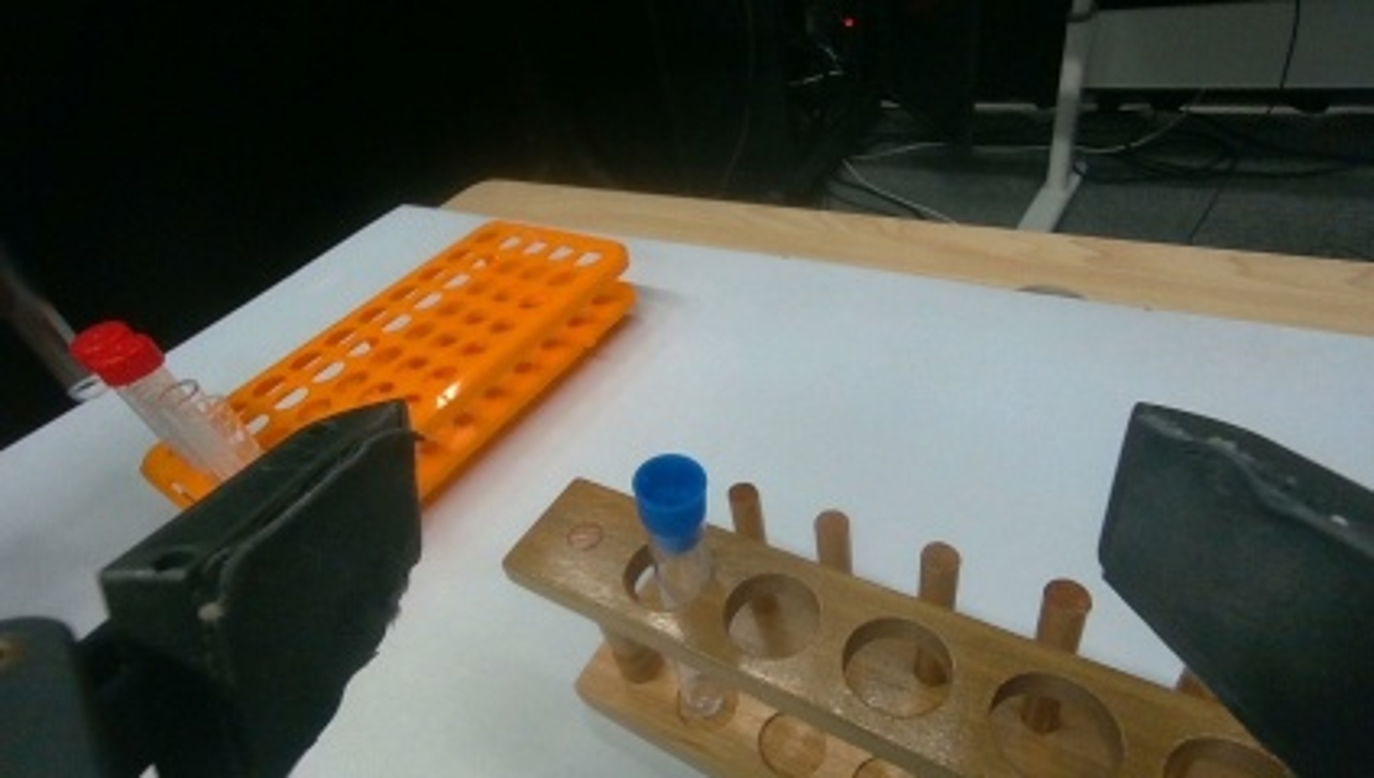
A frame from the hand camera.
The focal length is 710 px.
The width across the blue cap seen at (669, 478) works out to 0.015 metres.
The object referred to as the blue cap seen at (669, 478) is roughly 0.021 metres long.
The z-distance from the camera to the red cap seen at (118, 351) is 0.261 metres.
